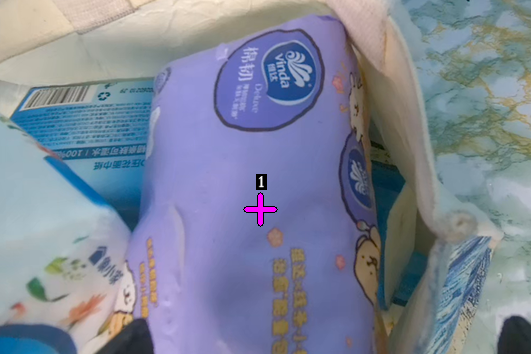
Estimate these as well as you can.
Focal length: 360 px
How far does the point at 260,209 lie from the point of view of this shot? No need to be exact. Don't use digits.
twelve centimetres
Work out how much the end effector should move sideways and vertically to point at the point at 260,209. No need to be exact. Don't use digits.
left two centimetres / up one centimetre
